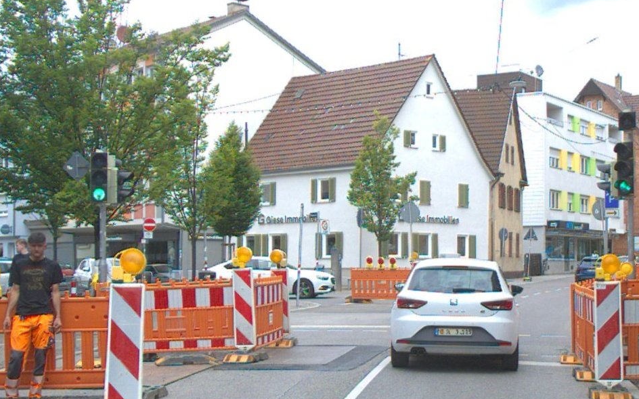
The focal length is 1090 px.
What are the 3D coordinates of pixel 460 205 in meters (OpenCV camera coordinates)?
(7.24, 0.26, 55.67)

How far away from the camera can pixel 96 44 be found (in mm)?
24151

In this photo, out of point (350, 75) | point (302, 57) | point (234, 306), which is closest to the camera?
point (234, 306)

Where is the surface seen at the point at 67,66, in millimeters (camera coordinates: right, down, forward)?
(-5509, -2767, 24585)

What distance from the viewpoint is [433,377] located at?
1368 centimetres

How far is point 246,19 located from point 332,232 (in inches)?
700

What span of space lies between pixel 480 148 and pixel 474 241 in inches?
373

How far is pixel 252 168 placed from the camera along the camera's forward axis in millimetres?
48586

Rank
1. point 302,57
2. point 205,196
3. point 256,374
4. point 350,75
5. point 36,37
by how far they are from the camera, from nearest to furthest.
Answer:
point 256,374 → point 36,37 → point 205,196 → point 350,75 → point 302,57

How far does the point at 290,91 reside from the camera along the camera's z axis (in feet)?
201

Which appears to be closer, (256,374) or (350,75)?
(256,374)

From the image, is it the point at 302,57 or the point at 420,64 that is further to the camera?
the point at 302,57

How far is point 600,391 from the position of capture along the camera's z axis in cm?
1161

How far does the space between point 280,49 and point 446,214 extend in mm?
13698

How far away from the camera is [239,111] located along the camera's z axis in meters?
59.2

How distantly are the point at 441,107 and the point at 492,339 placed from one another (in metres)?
41.9

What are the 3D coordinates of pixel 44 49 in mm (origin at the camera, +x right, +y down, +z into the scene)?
(-5991, -3110, 24545)

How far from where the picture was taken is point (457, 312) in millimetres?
13741

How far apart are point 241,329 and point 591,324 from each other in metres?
4.83

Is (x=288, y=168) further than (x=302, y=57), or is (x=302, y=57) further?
(x=302, y=57)

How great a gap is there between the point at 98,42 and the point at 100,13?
0.60 meters

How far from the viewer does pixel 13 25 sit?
25809 millimetres

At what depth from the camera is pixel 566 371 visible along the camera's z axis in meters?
14.5
